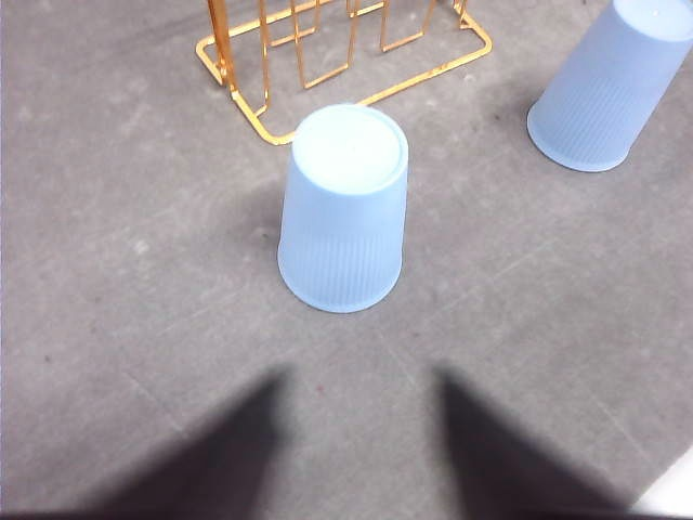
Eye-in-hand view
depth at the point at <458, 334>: 0.314 meters.
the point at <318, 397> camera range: 0.288 meters.
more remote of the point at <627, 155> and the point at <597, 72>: The point at <627, 155>.
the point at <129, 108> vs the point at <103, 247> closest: The point at <103, 247>.
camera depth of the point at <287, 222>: 0.277 meters.
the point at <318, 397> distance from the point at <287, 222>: 0.103 meters.
